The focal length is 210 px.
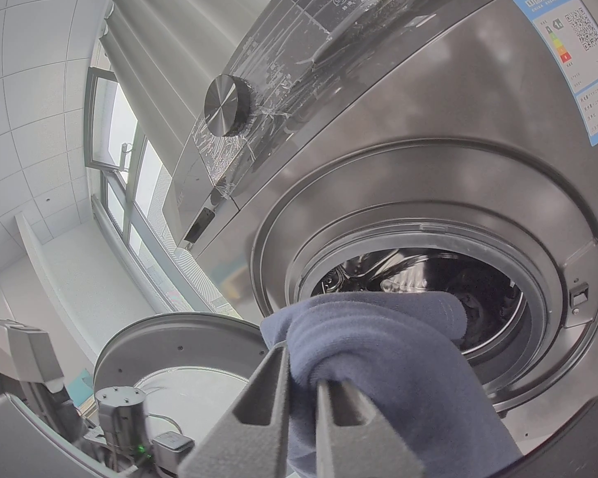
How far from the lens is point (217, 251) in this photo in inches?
12.63

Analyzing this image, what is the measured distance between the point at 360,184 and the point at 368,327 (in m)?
0.13

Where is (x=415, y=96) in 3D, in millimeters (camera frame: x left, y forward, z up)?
(-77, 113, 94)

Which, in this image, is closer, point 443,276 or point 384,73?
point 384,73

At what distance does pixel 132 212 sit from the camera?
2.28m

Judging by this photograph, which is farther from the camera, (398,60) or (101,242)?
(101,242)

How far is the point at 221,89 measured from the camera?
164 mm

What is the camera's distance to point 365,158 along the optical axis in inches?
6.10

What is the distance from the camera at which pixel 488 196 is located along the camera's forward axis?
0.12 metres

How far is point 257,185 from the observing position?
0.21 m

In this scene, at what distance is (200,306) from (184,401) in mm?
2588

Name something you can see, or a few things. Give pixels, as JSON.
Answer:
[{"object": "blue garment", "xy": [395, 376]}]

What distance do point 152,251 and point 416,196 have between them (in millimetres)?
2939

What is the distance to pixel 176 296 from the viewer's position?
2.89 meters

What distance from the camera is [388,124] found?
0.432 feet

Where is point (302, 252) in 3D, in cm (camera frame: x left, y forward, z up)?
(-0.4, 24.7, -1.6)

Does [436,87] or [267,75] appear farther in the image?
[267,75]

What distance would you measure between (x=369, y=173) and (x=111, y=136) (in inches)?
119.41
